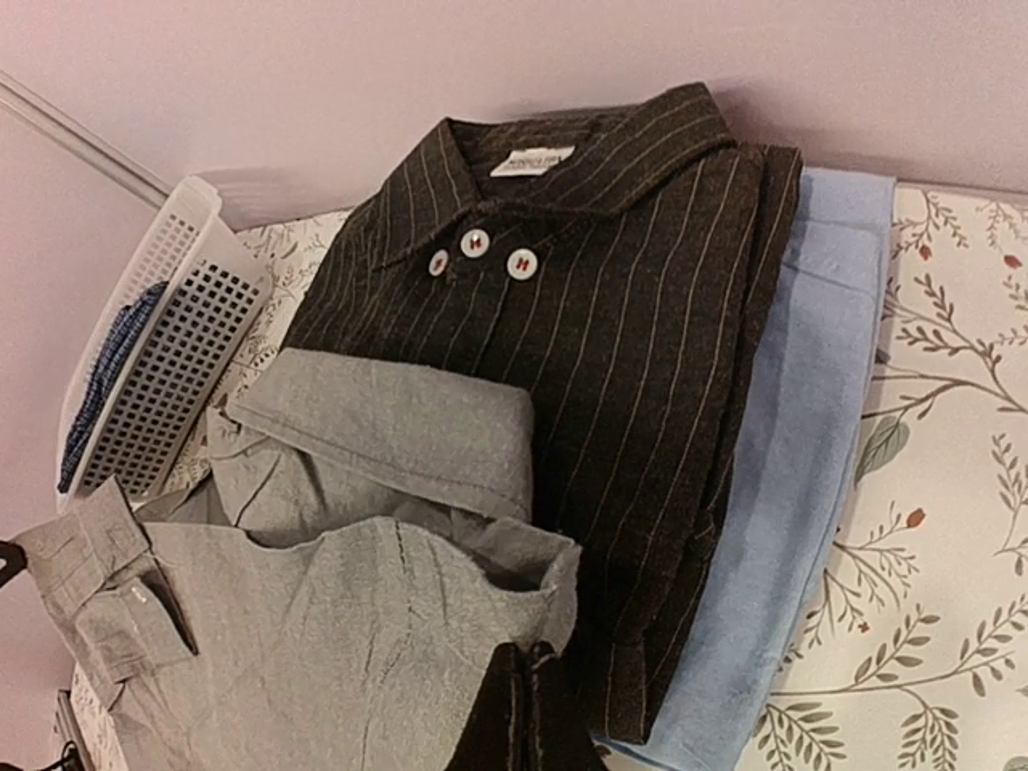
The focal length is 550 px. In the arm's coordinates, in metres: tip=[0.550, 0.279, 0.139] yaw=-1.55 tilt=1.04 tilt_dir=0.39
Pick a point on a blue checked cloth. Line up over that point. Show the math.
Blue checked cloth: at (134, 317)
Spot straight below the gripper: (631, 654)
Error right in the picture ≈ -0.362 m
Error up in the picture ≈ 0.228 m
Picture right, in the arm's axes = (cos(yaw), sin(yaw)) = (cos(-1.55), sin(-1.55)) = (0.021, -1.000)
Picture up, in the arm's axes = (-sin(yaw), cos(yaw)) = (1.000, 0.021)
Move = error right * picture right + error up * picture up = -0.362 * (0.021, -1.000) + 0.228 * (1.000, 0.021) = (0.220, 0.367) m
Target = tip + move = (0.550, 0.279) + (0.220, 0.367) = (0.770, 0.646) m
Length of the move = sqrt(0.220^2 + 0.367^2) = 0.428 m
Already lined up (within 0.02 m)? 0.428 >= 0.02, so no
